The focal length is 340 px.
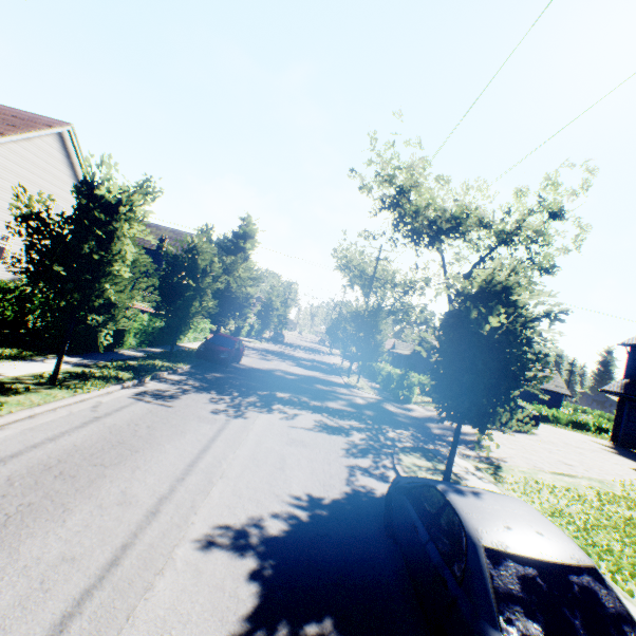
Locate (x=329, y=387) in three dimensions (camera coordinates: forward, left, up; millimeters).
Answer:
(21857, -741, -4474)

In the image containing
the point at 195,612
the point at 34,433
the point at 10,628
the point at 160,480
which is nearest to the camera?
the point at 10,628

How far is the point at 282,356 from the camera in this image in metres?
33.8

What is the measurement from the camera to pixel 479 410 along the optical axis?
9042mm

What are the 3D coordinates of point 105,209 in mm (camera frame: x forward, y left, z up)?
(9185, 5710, 2907)

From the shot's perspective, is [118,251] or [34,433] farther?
[118,251]

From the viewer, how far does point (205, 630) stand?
143 inches

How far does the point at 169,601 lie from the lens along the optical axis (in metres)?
3.86

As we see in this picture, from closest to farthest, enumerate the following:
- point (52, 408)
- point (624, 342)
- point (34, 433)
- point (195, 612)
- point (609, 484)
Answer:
point (195, 612) → point (34, 433) → point (52, 408) → point (609, 484) → point (624, 342)

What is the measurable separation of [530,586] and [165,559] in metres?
4.25

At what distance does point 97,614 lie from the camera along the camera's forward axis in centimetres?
352

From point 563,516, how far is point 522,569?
8.00 metres

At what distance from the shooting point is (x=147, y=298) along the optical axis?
1034 centimetres

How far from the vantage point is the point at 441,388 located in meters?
9.30

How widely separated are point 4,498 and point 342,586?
4.87 m

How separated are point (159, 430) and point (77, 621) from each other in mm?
5285

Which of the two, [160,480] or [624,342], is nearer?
[160,480]

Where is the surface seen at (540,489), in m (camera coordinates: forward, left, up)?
(10.94, -7.27, -5.61)

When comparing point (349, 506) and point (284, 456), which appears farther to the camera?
point (284, 456)

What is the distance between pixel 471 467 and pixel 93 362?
1422 centimetres

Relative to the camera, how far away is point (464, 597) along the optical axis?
347 centimetres

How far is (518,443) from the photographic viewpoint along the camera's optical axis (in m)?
16.7

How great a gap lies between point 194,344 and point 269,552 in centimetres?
2176
